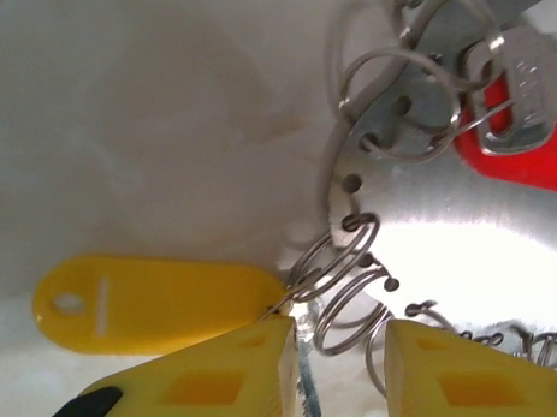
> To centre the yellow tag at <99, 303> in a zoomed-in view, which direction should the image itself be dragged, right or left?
right
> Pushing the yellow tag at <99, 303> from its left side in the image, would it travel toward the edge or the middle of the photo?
the middle
